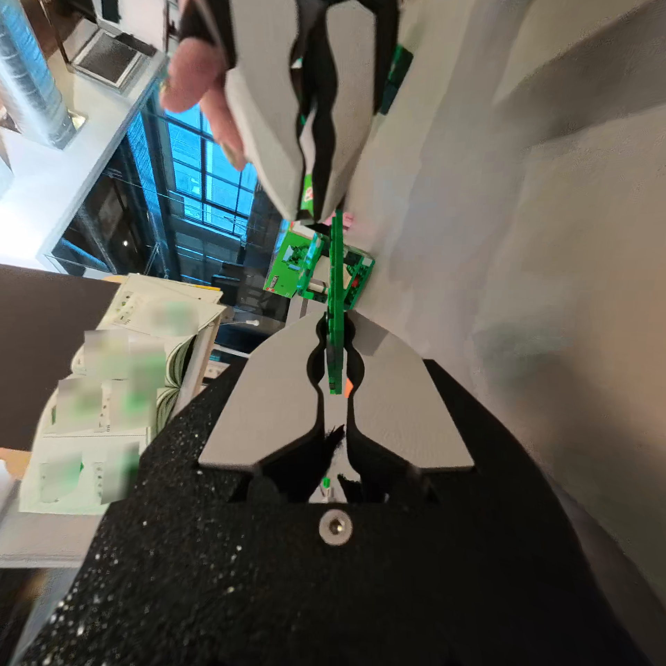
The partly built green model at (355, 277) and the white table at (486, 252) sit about 17.3 cm from each other.
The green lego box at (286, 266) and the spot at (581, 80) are 51.5 cm apart.
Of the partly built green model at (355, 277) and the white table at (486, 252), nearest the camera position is the white table.
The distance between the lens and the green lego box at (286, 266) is 59.8 cm.
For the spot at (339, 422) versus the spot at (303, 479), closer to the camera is the spot at (303, 479).
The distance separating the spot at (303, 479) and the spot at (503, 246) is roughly 14.9 cm.
